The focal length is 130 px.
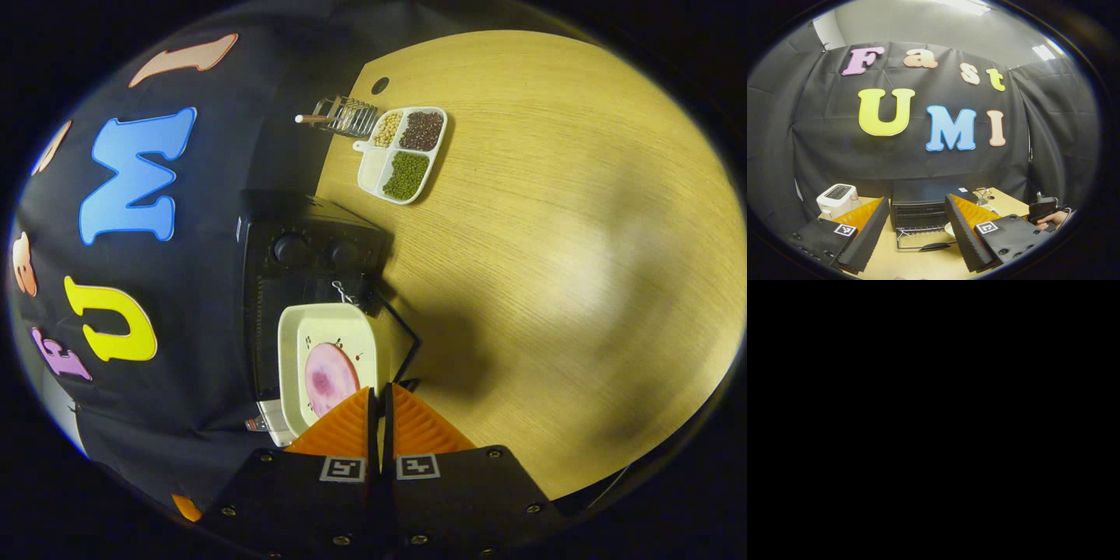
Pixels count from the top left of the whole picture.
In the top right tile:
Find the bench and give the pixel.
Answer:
[905, 264]

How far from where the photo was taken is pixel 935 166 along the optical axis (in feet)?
2.491

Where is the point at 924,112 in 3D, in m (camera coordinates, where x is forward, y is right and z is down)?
(0.762, -0.051, -0.195)

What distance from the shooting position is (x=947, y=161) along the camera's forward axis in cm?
78.1

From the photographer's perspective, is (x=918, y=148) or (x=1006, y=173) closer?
(x=918, y=148)

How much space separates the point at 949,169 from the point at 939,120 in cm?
35.8

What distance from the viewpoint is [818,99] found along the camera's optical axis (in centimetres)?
51.7

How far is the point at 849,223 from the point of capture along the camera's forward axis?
0.205 feet

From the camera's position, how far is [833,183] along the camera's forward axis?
567 mm

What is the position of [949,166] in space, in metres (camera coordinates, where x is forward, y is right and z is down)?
(0.785, 0.108, 0.194)

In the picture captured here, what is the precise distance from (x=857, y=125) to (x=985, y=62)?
127.1 cm

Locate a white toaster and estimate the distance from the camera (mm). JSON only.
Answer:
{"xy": [838, 197], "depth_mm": 338}

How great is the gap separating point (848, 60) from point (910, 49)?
50.5 cm

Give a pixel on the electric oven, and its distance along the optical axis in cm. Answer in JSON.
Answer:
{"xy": [923, 204], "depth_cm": 37.9}

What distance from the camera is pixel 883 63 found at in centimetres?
68.2

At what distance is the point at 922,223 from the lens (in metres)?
0.425

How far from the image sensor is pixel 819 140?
1.751 feet

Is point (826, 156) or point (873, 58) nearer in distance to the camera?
point (826, 156)

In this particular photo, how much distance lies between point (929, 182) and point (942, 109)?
1.679 feet
